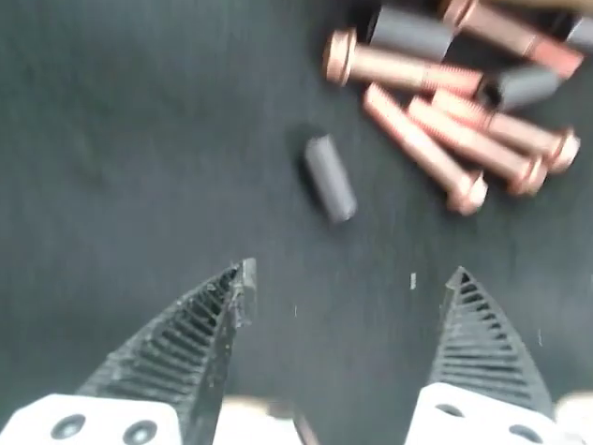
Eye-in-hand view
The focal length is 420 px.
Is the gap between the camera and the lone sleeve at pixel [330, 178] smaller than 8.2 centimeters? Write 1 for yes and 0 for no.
0
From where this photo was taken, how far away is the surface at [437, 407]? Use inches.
3.0 inches
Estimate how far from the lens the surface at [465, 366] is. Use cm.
8.7 centimeters
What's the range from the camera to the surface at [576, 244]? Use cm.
21.8 centimeters
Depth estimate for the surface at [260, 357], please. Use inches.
8.7 inches
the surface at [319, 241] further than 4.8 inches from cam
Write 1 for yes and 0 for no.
1
